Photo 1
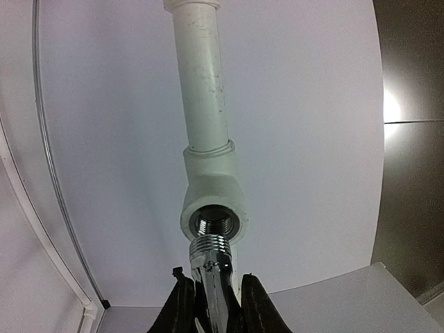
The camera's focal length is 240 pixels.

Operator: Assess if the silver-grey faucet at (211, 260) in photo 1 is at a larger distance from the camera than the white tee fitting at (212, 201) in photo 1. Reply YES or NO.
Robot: NO.
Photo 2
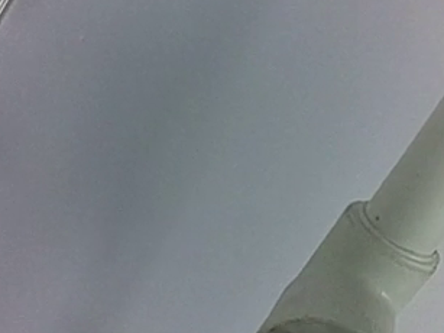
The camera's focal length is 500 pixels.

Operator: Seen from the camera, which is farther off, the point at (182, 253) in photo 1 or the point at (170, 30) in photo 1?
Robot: The point at (182, 253) in photo 1.
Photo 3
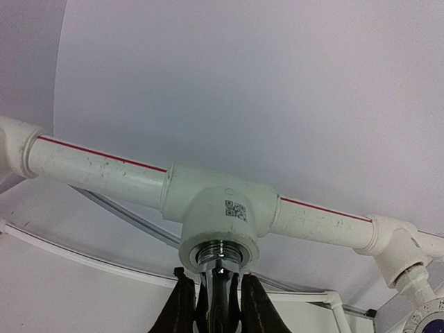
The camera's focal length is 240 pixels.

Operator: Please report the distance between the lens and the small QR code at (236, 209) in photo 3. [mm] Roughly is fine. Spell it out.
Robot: One hundred nine millimetres.
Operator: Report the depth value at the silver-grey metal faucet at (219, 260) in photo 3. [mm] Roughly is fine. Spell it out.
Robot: Eighty-nine millimetres.
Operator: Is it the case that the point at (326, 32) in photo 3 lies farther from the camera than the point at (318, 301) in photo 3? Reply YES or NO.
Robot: NO.
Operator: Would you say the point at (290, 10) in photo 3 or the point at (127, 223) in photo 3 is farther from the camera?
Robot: The point at (127, 223) in photo 3.
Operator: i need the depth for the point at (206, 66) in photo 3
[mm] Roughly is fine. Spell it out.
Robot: Four hundred thirty-two millimetres.
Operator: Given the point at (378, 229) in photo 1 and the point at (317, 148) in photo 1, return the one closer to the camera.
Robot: The point at (317, 148) in photo 1.
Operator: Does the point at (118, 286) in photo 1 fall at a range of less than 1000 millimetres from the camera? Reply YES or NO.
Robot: YES.
